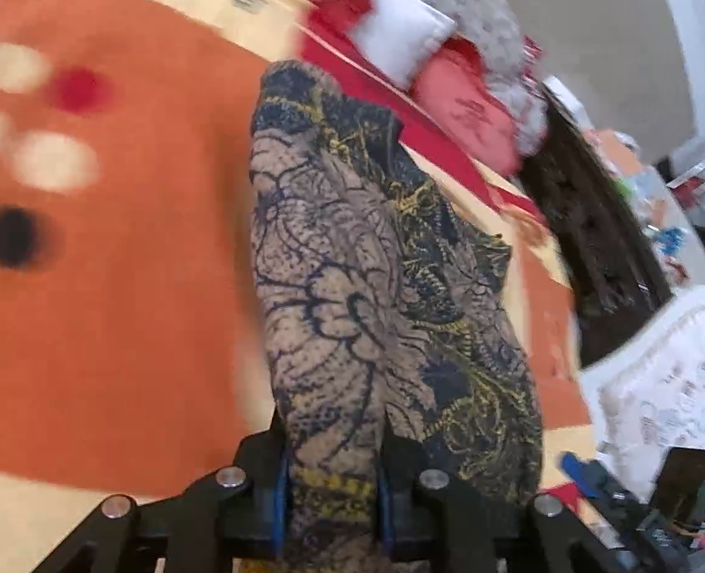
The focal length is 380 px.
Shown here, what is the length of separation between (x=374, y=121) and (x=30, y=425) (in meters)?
0.193

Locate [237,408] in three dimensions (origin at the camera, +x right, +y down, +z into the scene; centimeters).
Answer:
(-4.6, 4.9, 14.1)

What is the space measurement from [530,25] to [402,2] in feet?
2.481

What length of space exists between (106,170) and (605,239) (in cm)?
127.0

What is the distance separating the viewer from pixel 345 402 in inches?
3.59

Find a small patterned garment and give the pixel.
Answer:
(374,281)

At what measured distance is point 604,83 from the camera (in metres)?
1.187

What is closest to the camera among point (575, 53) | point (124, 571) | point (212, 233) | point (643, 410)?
point (124, 571)

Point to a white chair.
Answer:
[694,379]

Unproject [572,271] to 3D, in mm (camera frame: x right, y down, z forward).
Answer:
(719, -58, 1081)

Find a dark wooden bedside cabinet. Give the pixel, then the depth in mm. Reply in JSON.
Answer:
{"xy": [596, 231], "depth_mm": 1035}

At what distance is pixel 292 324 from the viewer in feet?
0.322

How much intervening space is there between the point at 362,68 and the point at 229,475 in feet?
1.341

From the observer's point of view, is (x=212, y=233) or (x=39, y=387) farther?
(x=212, y=233)

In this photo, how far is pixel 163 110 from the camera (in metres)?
0.158

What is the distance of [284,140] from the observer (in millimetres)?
133

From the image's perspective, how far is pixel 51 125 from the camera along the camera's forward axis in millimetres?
121

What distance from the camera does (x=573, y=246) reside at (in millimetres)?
1093

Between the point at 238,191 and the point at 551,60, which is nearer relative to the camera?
the point at 238,191

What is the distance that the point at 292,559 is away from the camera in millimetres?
73
